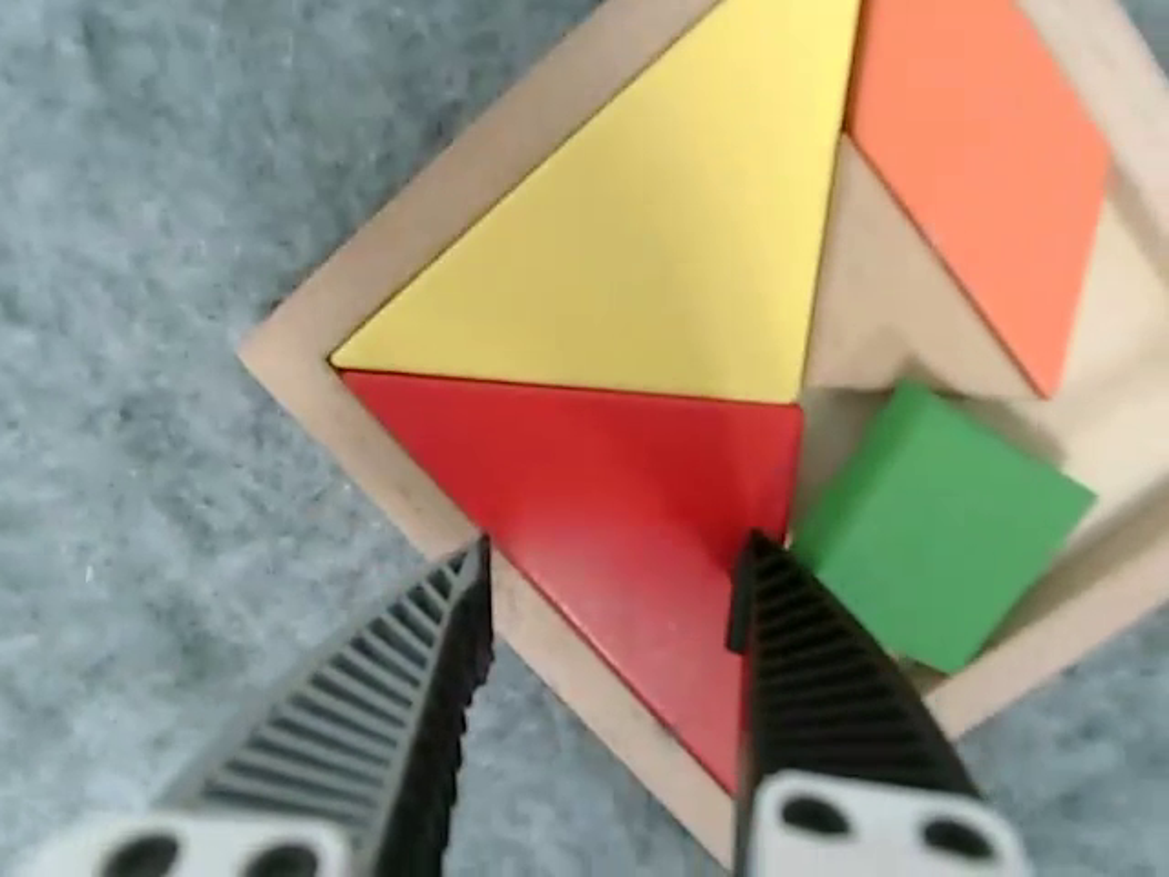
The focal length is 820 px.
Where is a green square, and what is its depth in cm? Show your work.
Position in the image: (941, 521)
Edges: (844, 465), (1023, 595)
Size in pixels = √((1023 − 844)² + (595 − 465)²) = 221 px
Real size ≈ 3.3 cm
Depth = focal length × real size ÷ size in pixels = 820 × 3.3 ÷ 221 = 12.2 cm
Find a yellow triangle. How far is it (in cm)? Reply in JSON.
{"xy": [640, 256], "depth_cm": 11.3}
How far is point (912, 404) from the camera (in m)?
0.117
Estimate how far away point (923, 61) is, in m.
0.104
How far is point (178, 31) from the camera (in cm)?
11.1
